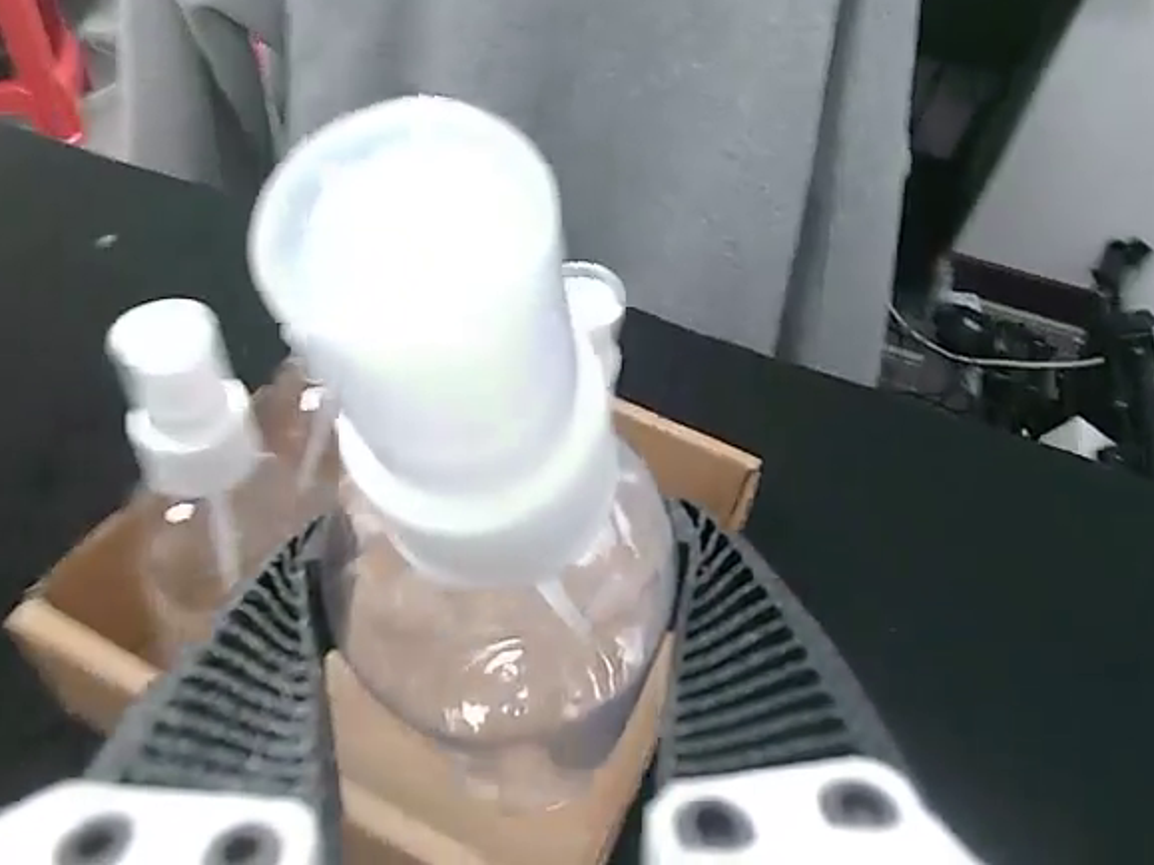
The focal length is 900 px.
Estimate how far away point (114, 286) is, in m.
0.394
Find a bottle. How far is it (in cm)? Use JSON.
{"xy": [214, 505], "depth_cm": 20.2}
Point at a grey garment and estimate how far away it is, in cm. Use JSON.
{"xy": [670, 46], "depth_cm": 52.7}
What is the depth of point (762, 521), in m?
0.320
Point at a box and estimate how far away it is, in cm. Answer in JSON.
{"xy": [80, 624], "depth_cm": 24.7}
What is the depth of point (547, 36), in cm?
53.4
